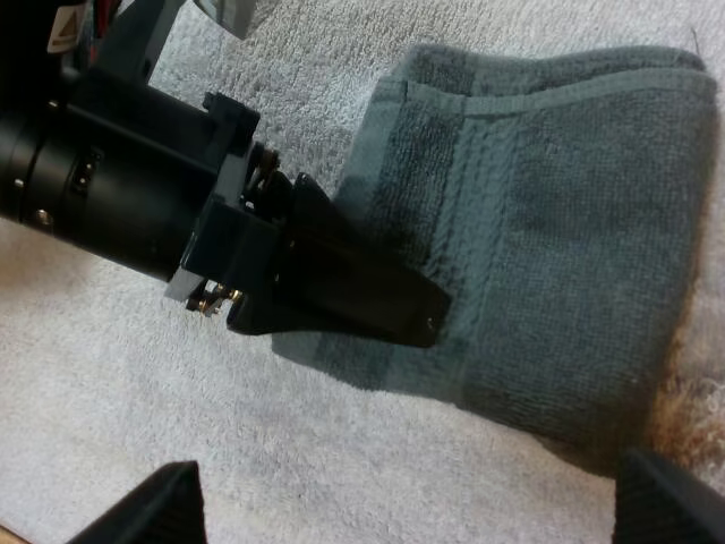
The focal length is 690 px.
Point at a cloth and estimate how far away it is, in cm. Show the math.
Position in the image: (539, 186)
Edge pixels: (454, 402), (576, 55)
Size in pixels = sqrt((576 - 454)**2 + (402 - 55)**2) = 368 px
Physical size ~ 15.4 cm
Depth = focal length * physical size / size in pixels = 690 * 15.4 / 368 = 28.9 cm
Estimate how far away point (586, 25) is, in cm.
28.8
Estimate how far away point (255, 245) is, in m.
0.19
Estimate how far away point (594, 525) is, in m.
0.27
